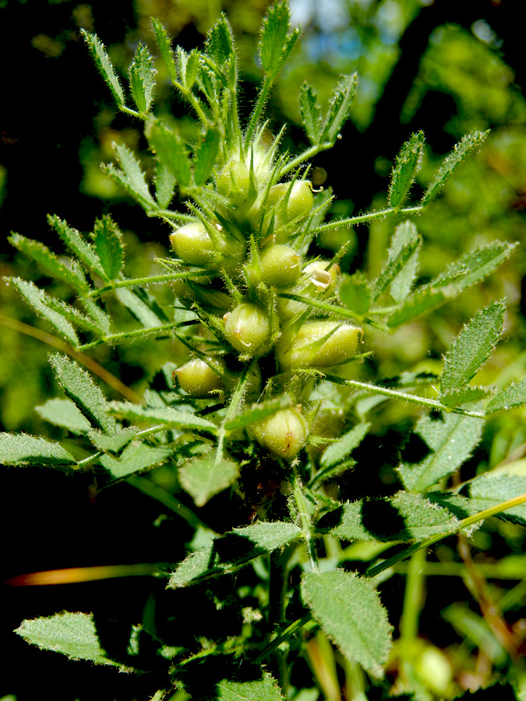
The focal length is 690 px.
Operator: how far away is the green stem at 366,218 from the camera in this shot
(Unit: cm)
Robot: 7.9 centimeters
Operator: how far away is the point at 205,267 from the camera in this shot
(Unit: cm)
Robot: 8.3 centimeters
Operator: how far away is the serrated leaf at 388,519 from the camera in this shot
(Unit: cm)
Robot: 7.4 centimeters
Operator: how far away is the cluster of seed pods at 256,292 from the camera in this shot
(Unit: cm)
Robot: 8.0 centimeters
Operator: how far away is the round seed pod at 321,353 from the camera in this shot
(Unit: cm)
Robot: 8.2 centimeters
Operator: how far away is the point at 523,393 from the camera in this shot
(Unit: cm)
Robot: 7.2 centimeters
